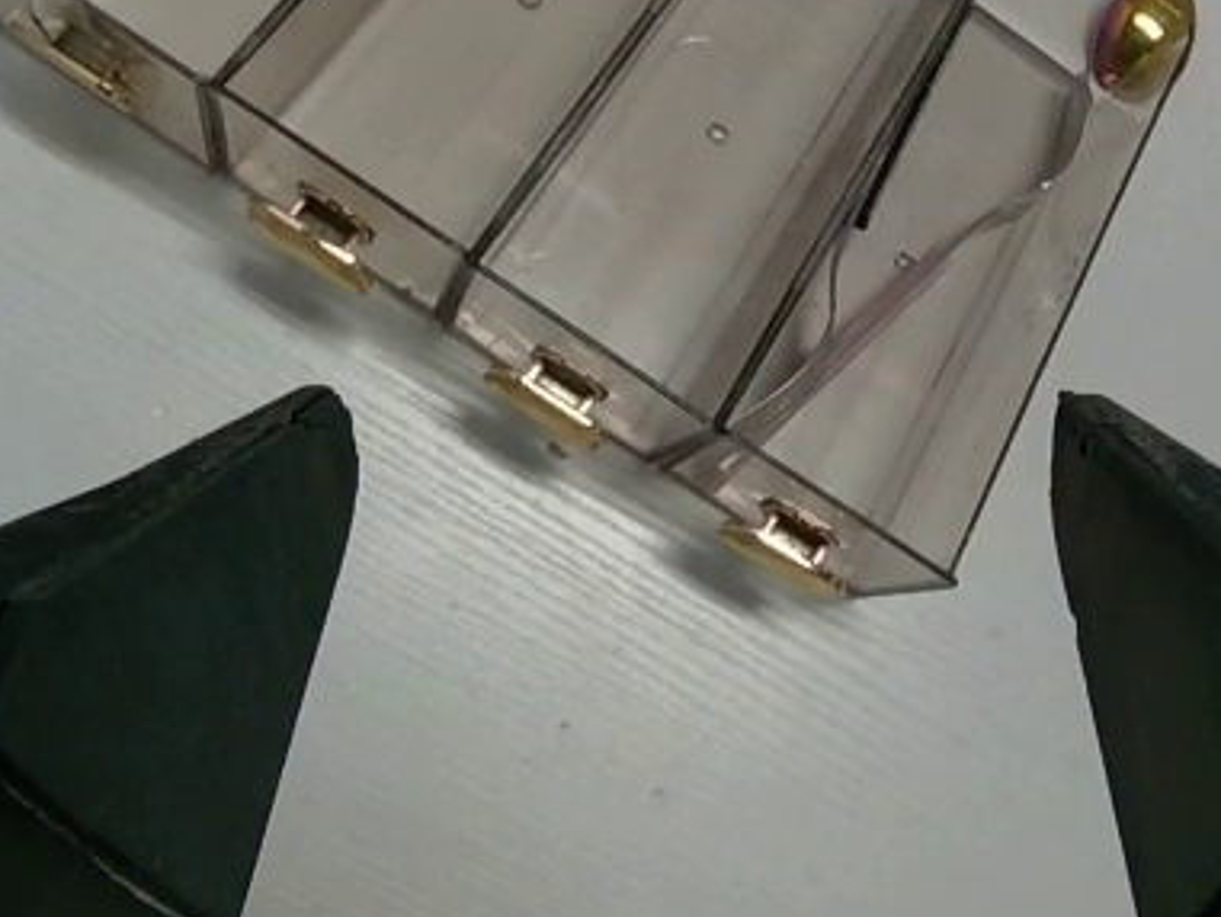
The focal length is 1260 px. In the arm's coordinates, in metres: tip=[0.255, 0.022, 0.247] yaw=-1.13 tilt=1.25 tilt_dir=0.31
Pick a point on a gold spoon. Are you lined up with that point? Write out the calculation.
Gold spoon: at (1145, 27)
Spot straight below the gripper: (426, 599)
Offset right in the image ≈ 0.237 m
Offset up in the image ≈ 0.210 m
Image right, in the arm's axes = (cos(yaw), sin(yaw)) = (cos(-1.13), sin(-1.13)) = (0.427, -0.904)
Image up, in the arm's axes = (-sin(yaw), cos(yaw)) = (0.904, 0.427)
Move = offset right * image right + offset up * image up = 0.237 * (0.427, -0.904) + 0.210 * (0.904, 0.427) = (0.291, -0.125) m
Goal = tip + move = (0.255, 0.022) + (0.291, -0.125) = (0.546, -0.103) m
Length of the move = sqrt(0.291^2 + (-0.125)^2) = 0.317 m
Lined up (within 0.02 m)? 0.317 >= 0.02, so no
